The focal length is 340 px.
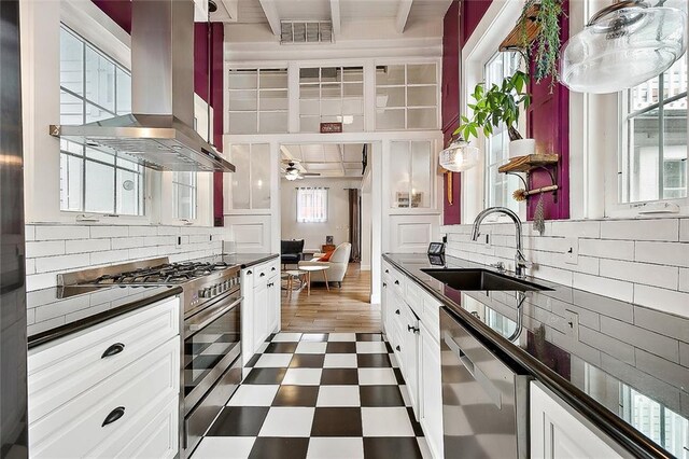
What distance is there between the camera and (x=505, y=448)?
0.76 metres

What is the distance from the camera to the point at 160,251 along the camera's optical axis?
2.48m

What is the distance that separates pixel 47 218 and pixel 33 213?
0.07m

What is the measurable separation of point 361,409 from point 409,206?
2.26m

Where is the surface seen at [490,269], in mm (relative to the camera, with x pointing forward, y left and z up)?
(2102, -903, -250)

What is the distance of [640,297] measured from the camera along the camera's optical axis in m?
1.10

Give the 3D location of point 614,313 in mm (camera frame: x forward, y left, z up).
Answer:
(1009, -801, -248)

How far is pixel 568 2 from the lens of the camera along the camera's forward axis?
1.55 meters

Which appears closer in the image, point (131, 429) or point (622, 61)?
point (622, 61)

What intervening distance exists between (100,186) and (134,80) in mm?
679

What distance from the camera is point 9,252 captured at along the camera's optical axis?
548 millimetres

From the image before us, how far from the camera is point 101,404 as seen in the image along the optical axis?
108cm

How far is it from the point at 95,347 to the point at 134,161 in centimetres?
167

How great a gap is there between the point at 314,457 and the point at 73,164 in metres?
2.01

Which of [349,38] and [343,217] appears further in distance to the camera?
[343,217]

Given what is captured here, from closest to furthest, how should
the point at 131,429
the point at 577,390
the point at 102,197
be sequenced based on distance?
the point at 577,390 → the point at 131,429 → the point at 102,197

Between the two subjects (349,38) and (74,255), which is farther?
(349,38)

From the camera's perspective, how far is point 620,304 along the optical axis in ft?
3.70

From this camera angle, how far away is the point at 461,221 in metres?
3.11

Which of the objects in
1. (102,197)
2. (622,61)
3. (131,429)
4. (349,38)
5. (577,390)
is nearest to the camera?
(577,390)

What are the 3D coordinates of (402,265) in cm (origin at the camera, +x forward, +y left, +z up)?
(234, -40, -25)

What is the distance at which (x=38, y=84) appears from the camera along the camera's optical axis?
1530 mm
